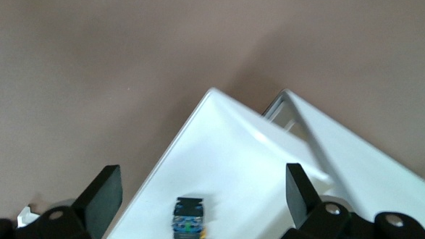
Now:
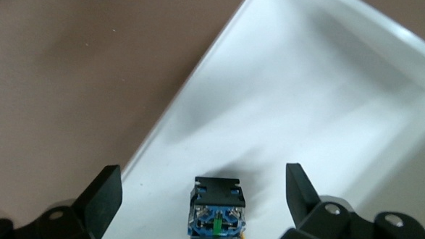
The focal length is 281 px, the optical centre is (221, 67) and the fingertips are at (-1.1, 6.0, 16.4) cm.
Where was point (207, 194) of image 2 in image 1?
[182, 208]
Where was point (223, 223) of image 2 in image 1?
[191, 225]
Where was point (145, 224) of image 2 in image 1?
[149, 223]
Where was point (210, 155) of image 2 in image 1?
[184, 185]
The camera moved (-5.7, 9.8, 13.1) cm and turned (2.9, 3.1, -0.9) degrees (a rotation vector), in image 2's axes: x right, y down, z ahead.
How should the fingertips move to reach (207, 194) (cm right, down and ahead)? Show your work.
In image 1: (182, 208)
Lens distortion: small
Without the rotation = (182, 208) rotated by (-2.9, -3.1, 0.9) degrees = (163, 227)
Shift in x = 163 - 207 = -44 px
Pixels from centre = 163 - 221 = -58 px
Depth = (focal length * move right - pixels from centre * move ahead) / shift = (281 * (-5.7) - (-58) * 13.1) / (-44) = (-1601.7 - (-759.8)) / (-44) = -841.9 / (-44) = 19.1 cm
Right of the camera = (x - centre x) * depth / focal length = (207 - 221) * 19.1 / 281 = -1.0 cm
Down from the camera = (y - centre y) * depth / focal length = (194 - 67) * 19.1 / 281 = 8.6 cm
From the fingertips = (right, down, depth) - fingertips = (-1.0, 8.6, 19.1) - (-1.1, 6.0, 16.4) = (0.1, 2.6, 2.7) cm
Between the fingers? no
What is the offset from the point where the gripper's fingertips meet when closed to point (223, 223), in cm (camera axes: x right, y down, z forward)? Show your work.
In image 1: (191, 225)
Lens distortion: small
Without the rotation = (191, 225) rotated by (-2.9, -3.1, 0.9) degrees = (172, 245)
Shift in x = 172 - 223 = -51 px
Pixels from centre = 172 - 221 = -49 px
Depth = (focal length * move right - pixels from centre * move ahead) / shift = (281 * (-5.7) - (-49) * 13.1) / (-51) = (-1601.7 - (-641.9)) / (-51) = -959.8 / (-51) = 18.8 cm
Right of the camera: about 0.1 cm
Down from the camera: about 10.6 cm
From the fingertips = (right, down, depth) - fingertips = (0.1, 10.6, 18.8) - (-1.1, 6.0, 16.4) = (1.2, 4.6, 2.4) cm
Between the fingers? no
